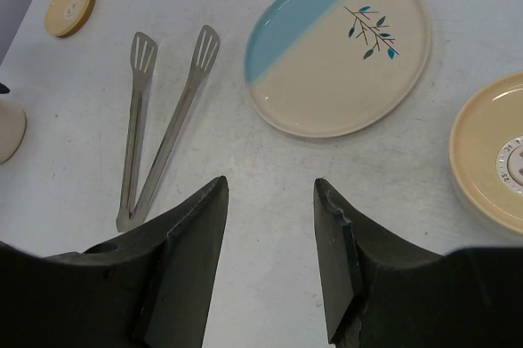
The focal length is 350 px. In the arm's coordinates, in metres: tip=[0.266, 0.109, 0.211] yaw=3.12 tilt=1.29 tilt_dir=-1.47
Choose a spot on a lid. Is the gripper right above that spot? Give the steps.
Lid: pixel (509, 147)
Going straight down, the gripper lands at: (365, 236)
Error right in the picture: about 0.115 m
Error up in the picture: about 0.045 m
Picture right, in the arm's axes = (cos(yaw), sin(yaw)) = (cos(3.12), sin(3.12)) = (-1.000, 0.022)
Picture up, in the arm's axes = (-sin(yaw), cos(yaw)) = (-0.022, -1.000)
Move = error right * picture right + error up * picture up = 0.115 * (-1.000, 0.022) + 0.045 * (-0.022, -1.000) = (-0.116, -0.042) m
New position = tip + move = (0.266, 0.109) + (-0.116, -0.042) = (0.150, 0.067) m
Distance to move = sqrt((-0.116)^2 + (-0.042)^2) = 0.123 m
Lined up (within 0.02 m)? 0.123 >= 0.02, so no
